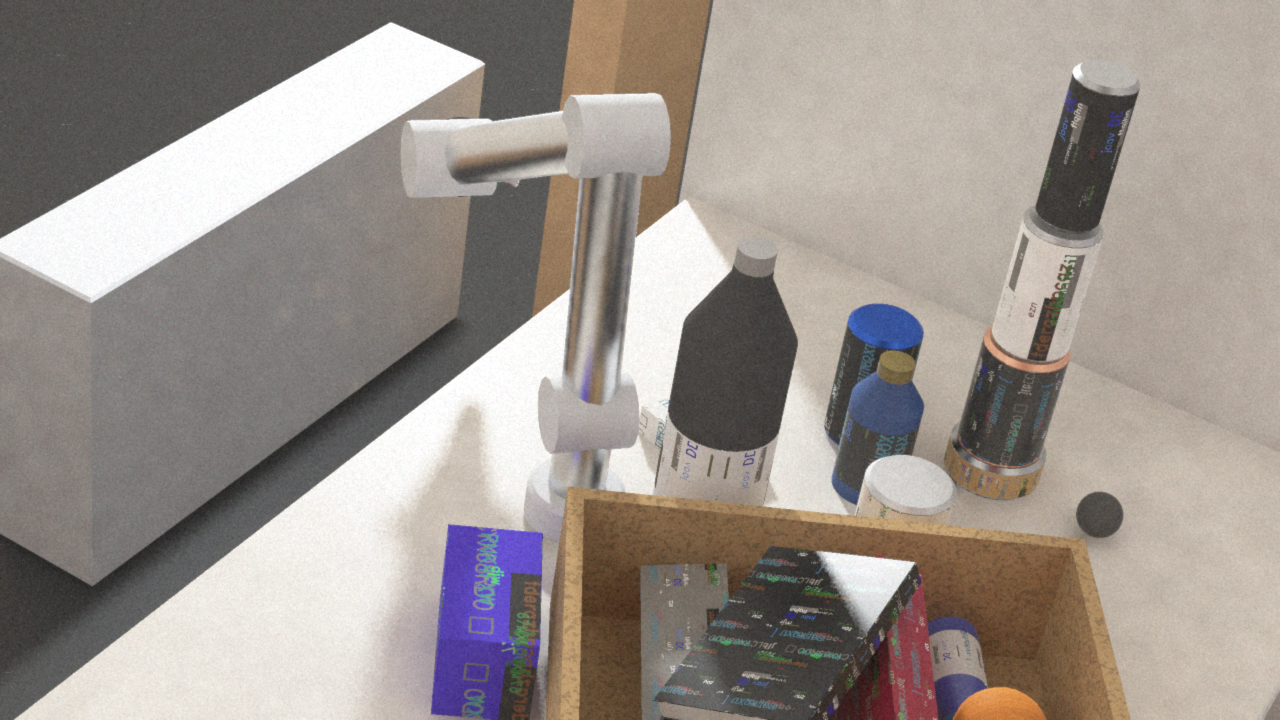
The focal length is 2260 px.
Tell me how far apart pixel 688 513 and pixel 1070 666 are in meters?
0.308

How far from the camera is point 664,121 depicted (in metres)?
1.670

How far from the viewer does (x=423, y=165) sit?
1.784 meters

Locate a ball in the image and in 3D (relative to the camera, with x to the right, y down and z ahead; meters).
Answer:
[1099, 514], at (0.389, 0.131, 1.911)

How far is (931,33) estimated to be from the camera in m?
2.072

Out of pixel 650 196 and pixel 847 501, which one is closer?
pixel 847 501

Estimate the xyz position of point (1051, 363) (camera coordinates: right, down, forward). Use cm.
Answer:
(34.3, 0.3, 188.2)

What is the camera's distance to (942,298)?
219.7cm

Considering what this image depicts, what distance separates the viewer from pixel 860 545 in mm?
1723

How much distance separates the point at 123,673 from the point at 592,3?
4.765 ft

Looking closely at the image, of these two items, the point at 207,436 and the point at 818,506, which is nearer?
the point at 818,506

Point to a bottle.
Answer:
[878, 422]

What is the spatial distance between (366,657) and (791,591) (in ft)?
1.069

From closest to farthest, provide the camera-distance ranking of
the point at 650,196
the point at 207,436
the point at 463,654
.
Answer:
the point at 463,654 < the point at 207,436 < the point at 650,196

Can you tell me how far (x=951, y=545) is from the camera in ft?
5.655

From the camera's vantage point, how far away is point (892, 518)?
176.3 cm

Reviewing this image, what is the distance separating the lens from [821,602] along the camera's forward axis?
1615mm

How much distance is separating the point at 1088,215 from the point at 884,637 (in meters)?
0.414

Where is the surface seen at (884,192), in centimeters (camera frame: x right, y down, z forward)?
(23.6, -16.1, 217.7)
